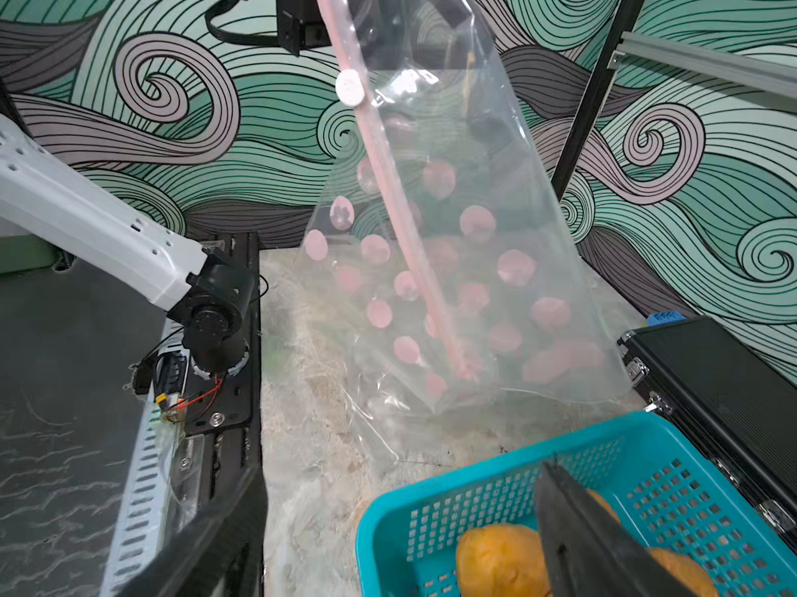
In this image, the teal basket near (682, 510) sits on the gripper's right.
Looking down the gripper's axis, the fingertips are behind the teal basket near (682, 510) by 0.16 m.
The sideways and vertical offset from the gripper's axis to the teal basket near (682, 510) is 0.29 m right and 0.26 m down.
